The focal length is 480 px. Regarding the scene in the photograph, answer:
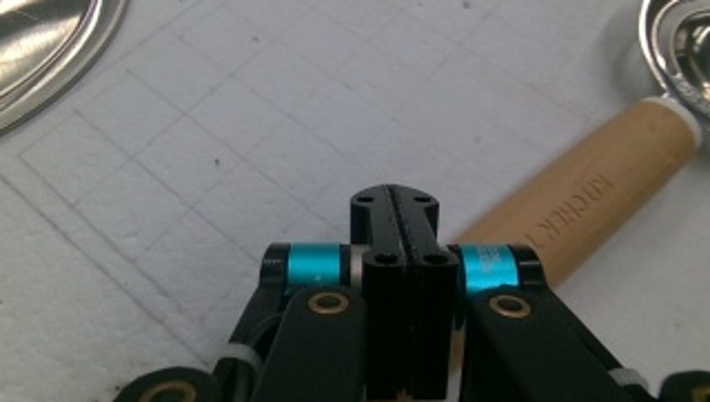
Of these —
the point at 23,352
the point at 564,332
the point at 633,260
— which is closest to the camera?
the point at 564,332

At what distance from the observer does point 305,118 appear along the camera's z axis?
14.4 cm

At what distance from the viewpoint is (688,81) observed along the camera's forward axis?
0.150m

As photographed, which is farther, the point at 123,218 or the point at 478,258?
the point at 123,218

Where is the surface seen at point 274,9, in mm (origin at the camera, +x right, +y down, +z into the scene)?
(-28, -65, 165)

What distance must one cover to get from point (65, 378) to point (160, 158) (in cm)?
6.0

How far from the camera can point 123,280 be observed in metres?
0.117

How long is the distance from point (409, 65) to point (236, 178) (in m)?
0.068

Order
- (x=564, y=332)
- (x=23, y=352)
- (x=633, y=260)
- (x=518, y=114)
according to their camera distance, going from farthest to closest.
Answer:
(x=518, y=114)
(x=633, y=260)
(x=23, y=352)
(x=564, y=332)

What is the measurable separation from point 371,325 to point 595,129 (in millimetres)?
101

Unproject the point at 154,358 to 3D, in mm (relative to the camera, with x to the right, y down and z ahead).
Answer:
(-46, 36, 109)

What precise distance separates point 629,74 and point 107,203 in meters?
0.168

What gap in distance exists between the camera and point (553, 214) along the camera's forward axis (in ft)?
0.375

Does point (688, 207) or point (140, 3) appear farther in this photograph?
point (140, 3)

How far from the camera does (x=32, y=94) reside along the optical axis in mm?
138

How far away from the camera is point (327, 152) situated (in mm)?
139

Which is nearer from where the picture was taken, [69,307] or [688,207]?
[69,307]

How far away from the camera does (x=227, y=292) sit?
0.118m

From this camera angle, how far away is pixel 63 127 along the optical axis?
136mm

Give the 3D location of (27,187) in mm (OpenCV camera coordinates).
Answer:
(-88, -4, 126)

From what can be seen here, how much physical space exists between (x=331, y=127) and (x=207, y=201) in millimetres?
42

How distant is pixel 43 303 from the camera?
0.113 metres

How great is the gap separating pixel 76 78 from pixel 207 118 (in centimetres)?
4.3
